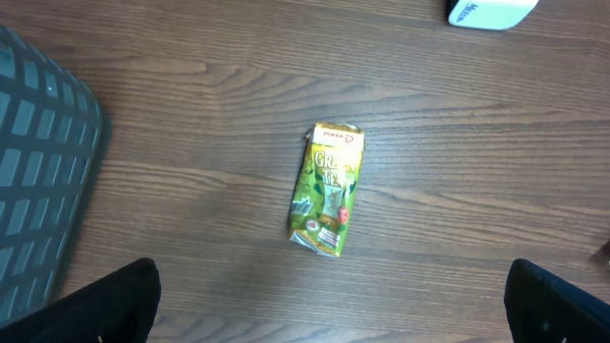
From the camera, how far is the packet seen at (x=327, y=183), in cm? Round it. Number only.
34

How much distance separates the camera from the white scanner seen at (x=492, y=1), in cm? Round it. Number only.
36

Lateral offset direction of the white scanner seen at (x=492, y=1) relative to the TCP: left or right?
right

gripper axis vs the packet seen at (x=327, y=183): inside 5 centimetres? Return a boolean.
False

To center the gripper's aim on the white scanner seen at (x=492, y=1), which vertical direction in the camera picture?
up

